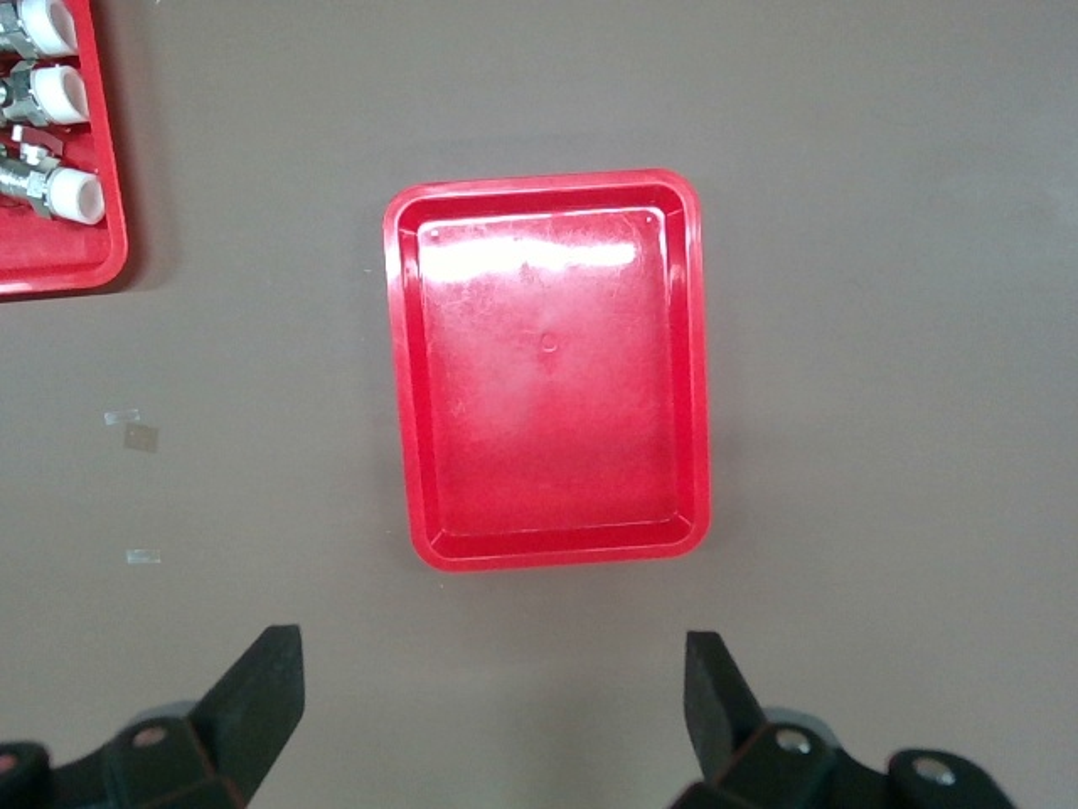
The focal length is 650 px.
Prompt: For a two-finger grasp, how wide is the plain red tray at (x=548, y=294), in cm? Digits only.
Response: 26.2

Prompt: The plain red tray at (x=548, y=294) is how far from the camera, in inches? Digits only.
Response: 22.7

